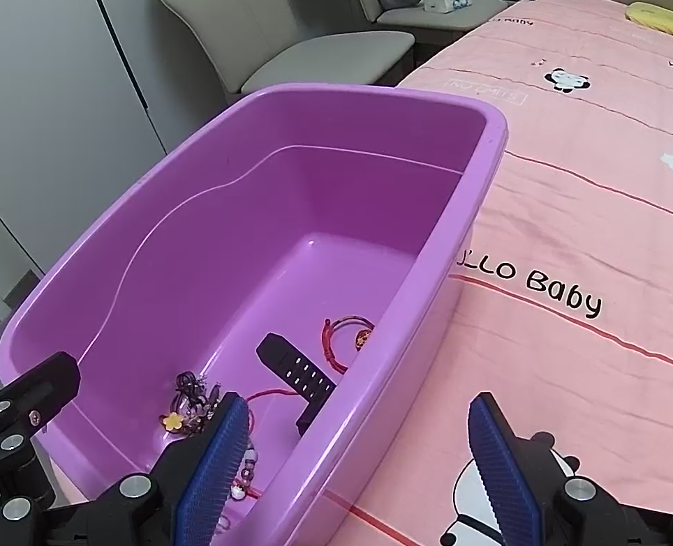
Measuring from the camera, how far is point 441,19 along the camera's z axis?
1.126m

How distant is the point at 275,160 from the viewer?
1.405 feet

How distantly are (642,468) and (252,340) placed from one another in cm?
37.7

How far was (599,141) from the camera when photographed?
547mm

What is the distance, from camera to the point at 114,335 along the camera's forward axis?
314mm

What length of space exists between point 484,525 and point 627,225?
0.382m

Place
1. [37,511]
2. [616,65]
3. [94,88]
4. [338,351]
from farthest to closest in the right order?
[94,88] > [616,65] > [338,351] > [37,511]

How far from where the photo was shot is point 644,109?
0.605 meters

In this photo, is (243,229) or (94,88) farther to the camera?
(94,88)

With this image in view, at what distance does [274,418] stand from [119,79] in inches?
41.16

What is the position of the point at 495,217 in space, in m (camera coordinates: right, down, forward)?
(0.182, -0.066, 0.469)

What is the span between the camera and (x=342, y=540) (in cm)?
27.4

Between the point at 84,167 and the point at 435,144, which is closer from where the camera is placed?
the point at 435,144

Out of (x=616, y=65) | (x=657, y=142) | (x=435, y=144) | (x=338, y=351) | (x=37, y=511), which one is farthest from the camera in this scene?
(x=616, y=65)

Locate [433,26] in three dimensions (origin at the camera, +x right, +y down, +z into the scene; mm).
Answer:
(282, -755, 1123)

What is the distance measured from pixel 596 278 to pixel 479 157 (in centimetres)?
23.5

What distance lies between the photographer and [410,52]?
1.026 meters

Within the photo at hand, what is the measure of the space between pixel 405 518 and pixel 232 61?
3.572 feet

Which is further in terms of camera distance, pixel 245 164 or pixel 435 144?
pixel 245 164

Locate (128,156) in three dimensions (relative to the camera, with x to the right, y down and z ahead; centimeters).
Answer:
(-59.3, -33.9, 109.4)

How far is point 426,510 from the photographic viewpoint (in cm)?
27.7

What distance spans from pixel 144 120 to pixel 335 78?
567 millimetres

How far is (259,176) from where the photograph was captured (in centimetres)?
42.0
